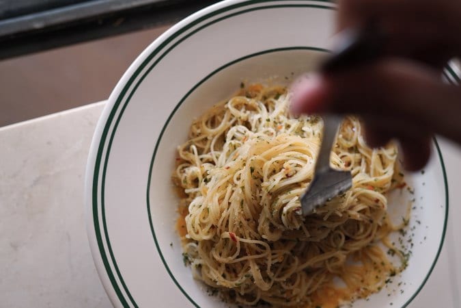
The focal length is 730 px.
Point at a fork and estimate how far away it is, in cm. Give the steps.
Pixel: (325, 172)
Edges: (311, 212), (336, 116)
Size in pixels = √((336 − 311)² + (212 − 116)²) = 99 px
Actual size ≈ 5.5 cm
Depth = focal length × actual size / size in pixels = 730 × 5.5 / 99 = 40.6 cm
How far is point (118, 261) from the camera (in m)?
0.44
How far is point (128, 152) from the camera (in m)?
0.46
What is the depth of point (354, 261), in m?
0.51
